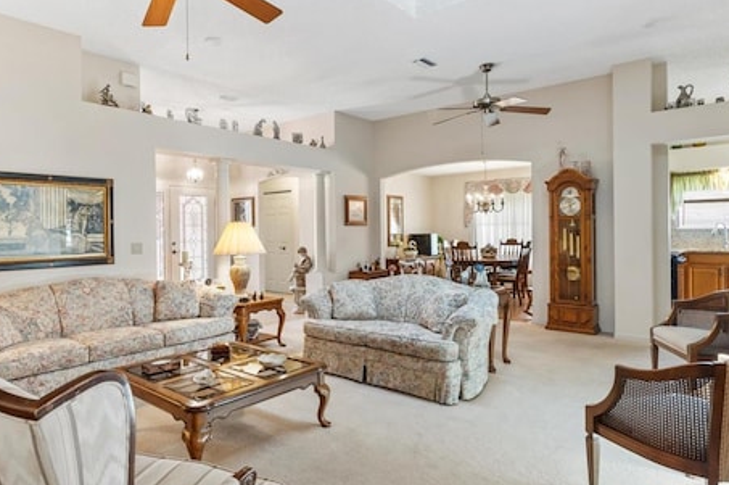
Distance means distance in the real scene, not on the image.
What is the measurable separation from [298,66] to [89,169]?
2466 mm

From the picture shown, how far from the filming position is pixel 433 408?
3.51 m

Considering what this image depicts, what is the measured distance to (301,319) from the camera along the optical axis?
6718 millimetres

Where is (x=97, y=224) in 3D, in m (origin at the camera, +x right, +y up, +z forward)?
(-2.63, 0.17, 4.24)

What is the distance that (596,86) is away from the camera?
603cm

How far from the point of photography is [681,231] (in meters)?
8.58

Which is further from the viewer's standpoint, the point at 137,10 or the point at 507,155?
the point at 507,155

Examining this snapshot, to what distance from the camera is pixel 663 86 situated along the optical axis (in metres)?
5.69

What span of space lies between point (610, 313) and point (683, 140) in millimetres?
2089

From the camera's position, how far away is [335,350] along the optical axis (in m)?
4.14

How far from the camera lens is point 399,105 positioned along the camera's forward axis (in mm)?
6973

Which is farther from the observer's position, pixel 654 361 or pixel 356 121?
pixel 356 121

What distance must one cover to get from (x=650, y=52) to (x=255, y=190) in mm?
6327

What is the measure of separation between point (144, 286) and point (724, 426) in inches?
167

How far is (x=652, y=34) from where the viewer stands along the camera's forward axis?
478 cm

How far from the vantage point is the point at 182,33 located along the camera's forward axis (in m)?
4.01

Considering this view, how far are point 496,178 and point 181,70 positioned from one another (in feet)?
24.2

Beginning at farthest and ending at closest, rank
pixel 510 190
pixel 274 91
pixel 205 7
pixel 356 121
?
pixel 510 190, pixel 356 121, pixel 274 91, pixel 205 7

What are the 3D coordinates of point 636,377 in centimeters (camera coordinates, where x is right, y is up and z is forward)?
(120, -60, 224)

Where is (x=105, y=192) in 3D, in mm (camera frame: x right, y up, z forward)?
(-2567, 492, 4273)

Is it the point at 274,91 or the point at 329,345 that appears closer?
the point at 329,345

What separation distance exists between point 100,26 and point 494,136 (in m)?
5.08

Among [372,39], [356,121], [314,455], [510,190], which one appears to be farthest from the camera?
[510,190]
